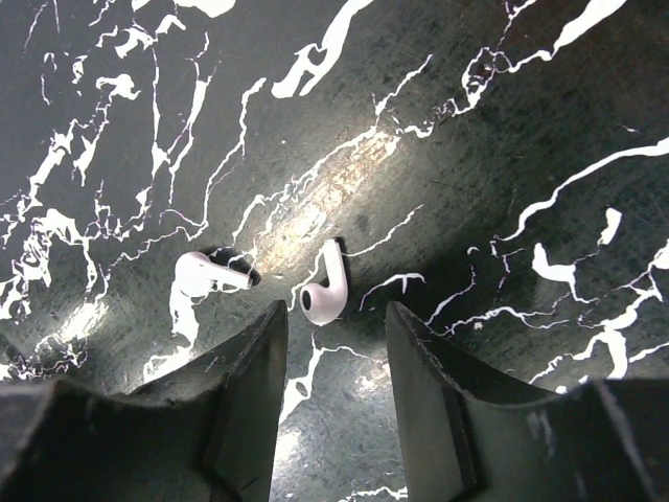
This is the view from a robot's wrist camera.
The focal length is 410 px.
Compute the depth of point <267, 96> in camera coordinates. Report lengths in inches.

Roughly 6.1 inches.

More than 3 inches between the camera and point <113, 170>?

Yes.

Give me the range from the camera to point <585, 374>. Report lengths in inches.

Roughly 5.3 inches.

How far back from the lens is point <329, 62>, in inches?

Roughly 5.7 inches.

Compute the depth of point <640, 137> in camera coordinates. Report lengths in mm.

Roughly 119 millimetres.

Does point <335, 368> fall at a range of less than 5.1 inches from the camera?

No.

